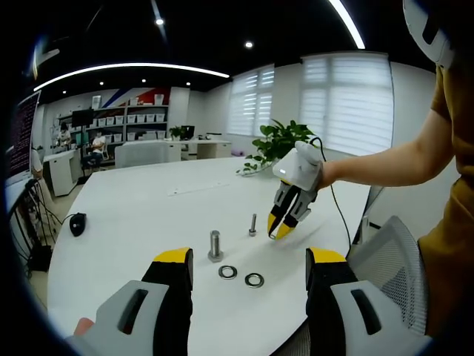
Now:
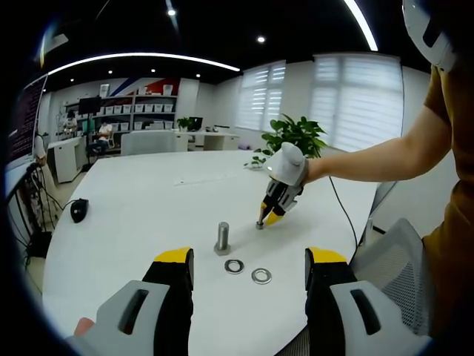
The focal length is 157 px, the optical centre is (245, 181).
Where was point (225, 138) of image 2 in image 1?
[218, 145]
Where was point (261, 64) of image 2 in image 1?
[250, 69]
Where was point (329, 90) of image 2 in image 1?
[318, 92]
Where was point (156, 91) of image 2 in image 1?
[148, 101]
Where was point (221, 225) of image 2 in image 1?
[213, 233]
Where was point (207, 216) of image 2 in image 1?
[201, 225]
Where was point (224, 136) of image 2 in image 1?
[216, 144]
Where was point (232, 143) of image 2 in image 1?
[225, 150]
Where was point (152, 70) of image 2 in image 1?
[143, 80]
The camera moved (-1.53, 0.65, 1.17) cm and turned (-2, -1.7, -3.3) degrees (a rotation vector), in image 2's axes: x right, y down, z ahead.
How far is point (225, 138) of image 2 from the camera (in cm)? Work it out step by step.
Match in image 1: (218, 145)
Lens distortion: small
Without the rotation = (218, 145) rotated by (2, 1.7, 3.3) degrees = (225, 138)
Shift in x = 225 - 225 = 0 px, too small to triangulate
Depth by eye ~ 294.2 cm
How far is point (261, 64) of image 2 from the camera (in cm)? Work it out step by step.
Match in image 1: (250, 69)
Lens distortion: too large to triangulate
Depth by eye ~ 328.2 cm
